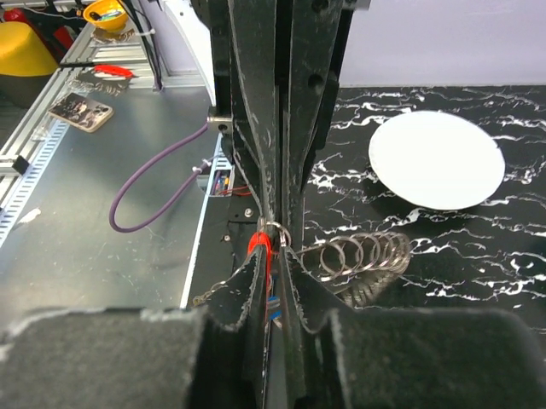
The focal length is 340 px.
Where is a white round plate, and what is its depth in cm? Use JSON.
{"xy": [437, 159], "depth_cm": 56.9}
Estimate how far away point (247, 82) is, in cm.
15.5
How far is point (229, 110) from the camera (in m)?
0.20
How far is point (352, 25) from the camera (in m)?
0.66
